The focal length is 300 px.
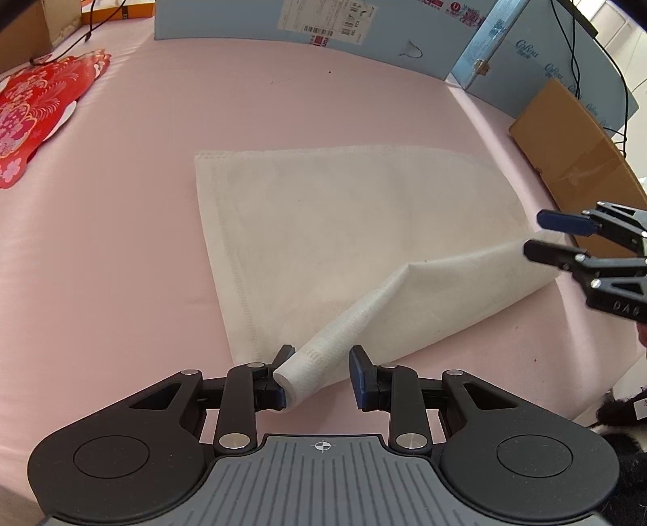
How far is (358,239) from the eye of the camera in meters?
0.210

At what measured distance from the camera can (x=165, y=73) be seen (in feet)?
0.800

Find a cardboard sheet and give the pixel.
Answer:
[574, 153]

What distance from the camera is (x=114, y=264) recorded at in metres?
0.157

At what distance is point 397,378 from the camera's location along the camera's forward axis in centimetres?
9.5

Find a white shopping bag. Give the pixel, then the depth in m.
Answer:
(344,226), 0.211 m

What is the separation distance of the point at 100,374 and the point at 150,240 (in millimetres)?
89

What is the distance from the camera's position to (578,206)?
0.311 meters

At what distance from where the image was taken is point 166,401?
0.258 feet

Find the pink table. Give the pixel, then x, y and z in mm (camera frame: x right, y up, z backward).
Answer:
(121,242), at (-132, 24, -163)

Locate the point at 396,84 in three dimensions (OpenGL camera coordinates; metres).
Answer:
(0.101, 0.272, -0.349)

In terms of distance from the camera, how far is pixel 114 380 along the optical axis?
0.132 meters

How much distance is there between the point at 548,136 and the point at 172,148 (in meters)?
0.496

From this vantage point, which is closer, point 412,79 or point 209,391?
point 209,391

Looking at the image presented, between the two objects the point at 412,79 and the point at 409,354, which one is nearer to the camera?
the point at 409,354

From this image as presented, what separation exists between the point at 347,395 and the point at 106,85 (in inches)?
15.12

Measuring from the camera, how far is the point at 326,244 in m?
0.201

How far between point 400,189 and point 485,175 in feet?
0.509

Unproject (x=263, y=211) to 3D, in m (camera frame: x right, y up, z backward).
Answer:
(-0.041, 0.047, -0.198)
